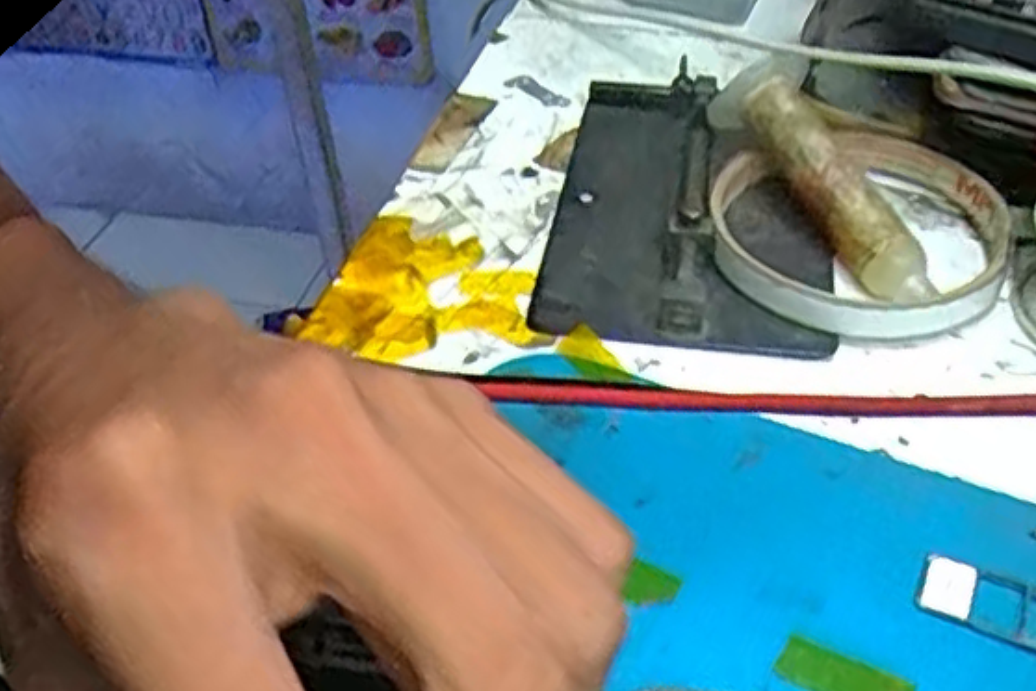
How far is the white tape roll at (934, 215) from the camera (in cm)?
29.1
